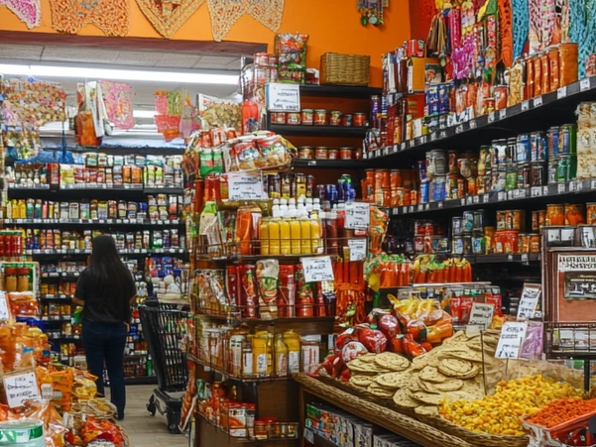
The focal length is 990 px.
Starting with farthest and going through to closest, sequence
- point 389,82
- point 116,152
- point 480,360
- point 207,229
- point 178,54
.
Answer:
point 116,152
point 178,54
point 389,82
point 207,229
point 480,360

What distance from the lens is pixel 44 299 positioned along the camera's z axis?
499 inches

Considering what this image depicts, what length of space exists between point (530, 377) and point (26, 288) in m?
5.54

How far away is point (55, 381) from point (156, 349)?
142 inches

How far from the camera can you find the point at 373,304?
573 cm

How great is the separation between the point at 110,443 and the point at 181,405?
9.54ft

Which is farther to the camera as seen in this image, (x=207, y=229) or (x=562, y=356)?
(x=207, y=229)

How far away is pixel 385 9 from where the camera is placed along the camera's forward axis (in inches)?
355

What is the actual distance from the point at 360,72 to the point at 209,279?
312 centimetres

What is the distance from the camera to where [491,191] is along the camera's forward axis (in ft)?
19.8

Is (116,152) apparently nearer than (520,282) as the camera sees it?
No

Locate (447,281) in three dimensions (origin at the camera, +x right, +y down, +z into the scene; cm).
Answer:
(83, 32, 542)

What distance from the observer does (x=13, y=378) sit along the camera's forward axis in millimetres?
3756

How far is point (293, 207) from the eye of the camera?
230 inches

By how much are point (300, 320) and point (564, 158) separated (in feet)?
5.74

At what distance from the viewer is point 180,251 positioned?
13042 millimetres

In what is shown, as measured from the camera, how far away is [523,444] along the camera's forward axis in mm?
3187

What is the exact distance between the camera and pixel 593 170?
192 inches

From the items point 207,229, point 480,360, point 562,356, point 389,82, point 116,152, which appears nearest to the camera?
point 562,356

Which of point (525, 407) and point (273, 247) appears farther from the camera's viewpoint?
point (273, 247)

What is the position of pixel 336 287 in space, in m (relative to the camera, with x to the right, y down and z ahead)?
(0.22, 0.37, 5.67)

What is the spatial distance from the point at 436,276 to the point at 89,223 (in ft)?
26.7

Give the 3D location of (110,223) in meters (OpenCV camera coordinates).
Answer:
(-2.38, 0.01, 12.88)
